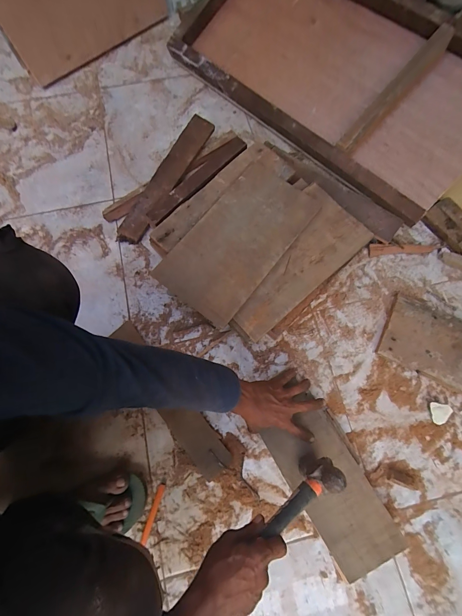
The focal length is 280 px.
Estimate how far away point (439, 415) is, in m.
0.545
